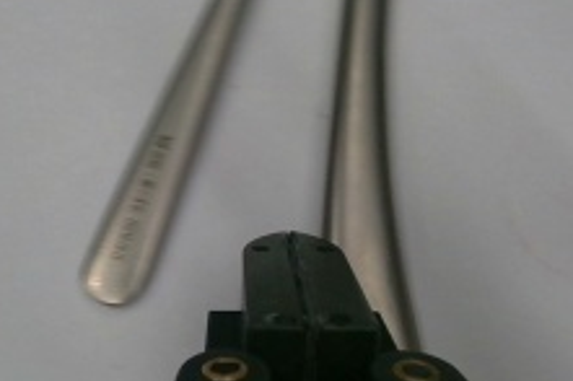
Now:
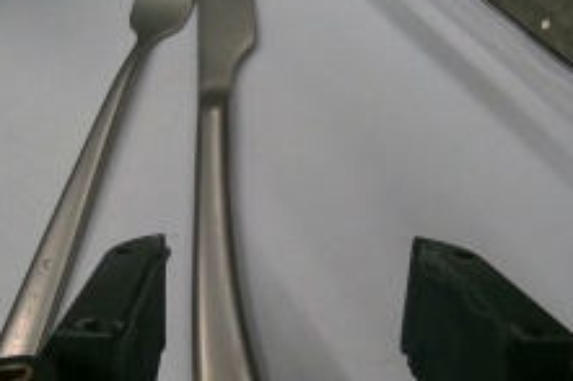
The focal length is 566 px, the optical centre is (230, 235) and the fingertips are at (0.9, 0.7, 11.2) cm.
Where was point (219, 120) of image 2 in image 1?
out of view
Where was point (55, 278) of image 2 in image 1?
[176, 162]
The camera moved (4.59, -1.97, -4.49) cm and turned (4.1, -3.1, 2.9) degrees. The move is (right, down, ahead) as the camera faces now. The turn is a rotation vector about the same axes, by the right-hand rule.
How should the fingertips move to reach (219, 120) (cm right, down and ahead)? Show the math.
Same point in image 1: out of view, so can't triangulate
Depth ≈ 18.6 cm
Right of the camera = (x - centre x) * depth / focal length = (219 - 230) * 18.6 / 566 = -0.4 cm
Down from the camera = (y - centre y) * depth / focal length = (120 - 235) * 18.6 / 566 = -3.8 cm
From the fingertips = (right, down, depth) - fingertips = (-0.4, -3.8, 18.6) - (0.9, 0.7, 11.2) = (-1.3, -4.5, 7.4) cm
Would the fingertips close on that exact spot? no
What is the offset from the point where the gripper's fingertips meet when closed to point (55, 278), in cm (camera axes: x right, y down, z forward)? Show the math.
Same point in image 1: (176, 162)
Lens distortion: small
Without the rotation = (176, 162) rotated by (-4.1, 3.1, -2.9) degrees = (204, 205)
Parallax in x = 204 - 55 = 149 px
Pixels from centre = 204 - 230 = -26 px
Depth = (focal length * move right - pixels from centre * move ahead) / parallax = (566 * 4.59 - (-26) * (-4.49)) / 149 = (2597.94 - 116.74) / 149 = 2481.2 / 149 = 16.7 cm
Right of the camera = (x - centre x) * depth / focal length = (55 - 230) * 16.7 / 566 = -5.2 cm
Down from the camera = (y - centre y) * depth / focal length = (278 - 235) * 16.7 / 566 = 1.3 cm
From the fingertips = (right, down, depth) - fingertips = (-5.2, 1.3, 16.7) - (0.9, 0.7, 11.2) = (-6.1, 0.6, 5.5) cm
Would the fingertips close on that exact spot? no
